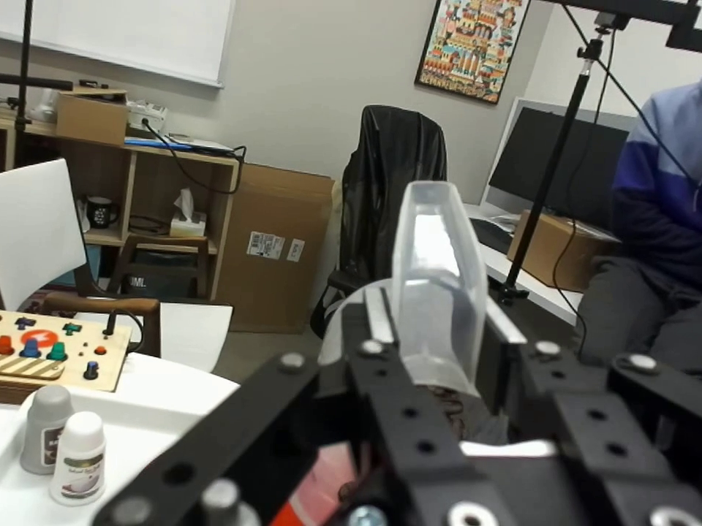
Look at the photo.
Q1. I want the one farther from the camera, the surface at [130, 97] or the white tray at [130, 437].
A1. The surface at [130, 97] is more distant.

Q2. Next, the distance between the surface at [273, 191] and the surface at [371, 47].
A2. Roughly 1.02 metres.

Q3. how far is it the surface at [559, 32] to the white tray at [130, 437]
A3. Looks like 3.12 metres.

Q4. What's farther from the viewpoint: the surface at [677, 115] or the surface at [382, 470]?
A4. The farther one is the surface at [677, 115].

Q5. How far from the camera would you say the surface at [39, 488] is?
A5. That's 0.46 metres.

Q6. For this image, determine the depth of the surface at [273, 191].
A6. Somewhere near 2.32 metres.

